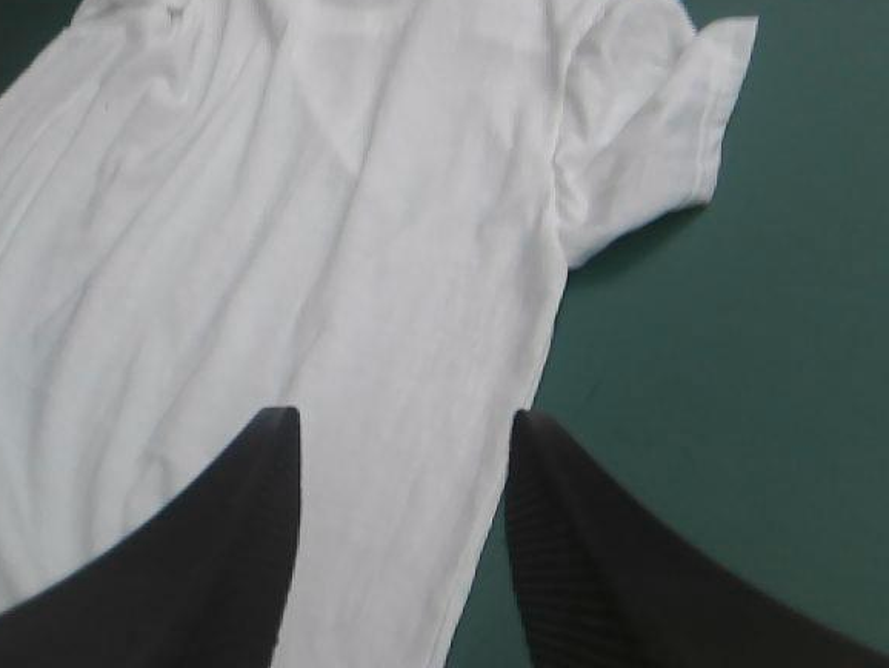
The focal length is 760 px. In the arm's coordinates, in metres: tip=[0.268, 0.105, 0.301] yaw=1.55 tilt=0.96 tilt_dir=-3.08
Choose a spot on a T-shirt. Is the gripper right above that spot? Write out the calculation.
T-shirt: pixel (291, 191)
Where the gripper would land: (458, 653)
Error right in the picture ≈ -0.088 m
Error up in the picture ≈ 0.237 m
Picture right, in the arm's axes = (cos(yaw), sin(yaw)) = (cos(1.55), sin(1.55)) = (0.021, 1.000)
Picture up, in the arm's axes = (-sin(yaw), cos(yaw)) = (-1.000, 0.021)
Move = error right * picture right + error up * picture up = -0.088 * (0.021, 1.000) + 0.237 * (-1.000, 0.021) = (-0.239, -0.083) m
Target = tip + move = (0.268, 0.105) + (-0.239, -0.083) = (0.029, 0.022) m
Length of the move = sqrt((-0.239)^2 + (-0.083)^2) = 0.253 m
Lined up (within 0.02 m)? 0.253 >= 0.02, so no
